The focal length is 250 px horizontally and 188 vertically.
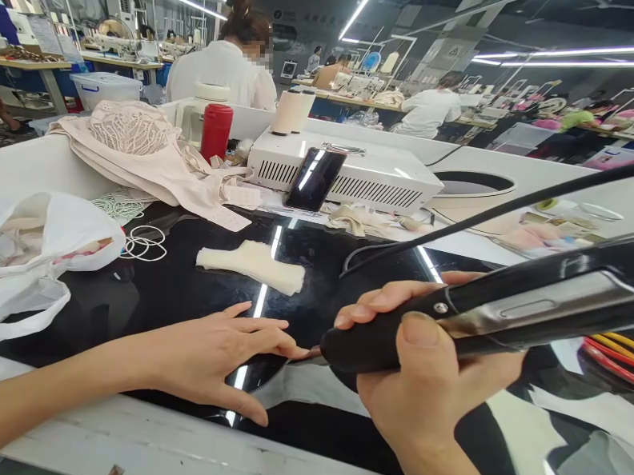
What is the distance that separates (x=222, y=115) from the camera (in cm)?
51.2

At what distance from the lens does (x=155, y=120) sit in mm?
324

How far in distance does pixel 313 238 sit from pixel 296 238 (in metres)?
0.035

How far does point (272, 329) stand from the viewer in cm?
22.9

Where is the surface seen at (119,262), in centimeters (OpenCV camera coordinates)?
(-27.1, 4.8, 28.2)

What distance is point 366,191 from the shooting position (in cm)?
59.9

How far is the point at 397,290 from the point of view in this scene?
0.576 feet

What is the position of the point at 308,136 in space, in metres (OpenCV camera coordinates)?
(-0.026, -0.340, 0.670)

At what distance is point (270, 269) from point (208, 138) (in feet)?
1.499

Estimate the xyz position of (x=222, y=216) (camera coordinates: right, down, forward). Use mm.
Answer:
(-162, -51, 416)

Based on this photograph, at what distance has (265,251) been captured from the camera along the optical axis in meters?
0.364

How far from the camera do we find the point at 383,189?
594 mm

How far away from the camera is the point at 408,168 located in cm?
65.4

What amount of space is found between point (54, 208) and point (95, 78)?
258.5 centimetres

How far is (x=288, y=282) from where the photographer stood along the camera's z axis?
0.337 m

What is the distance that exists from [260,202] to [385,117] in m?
3.428
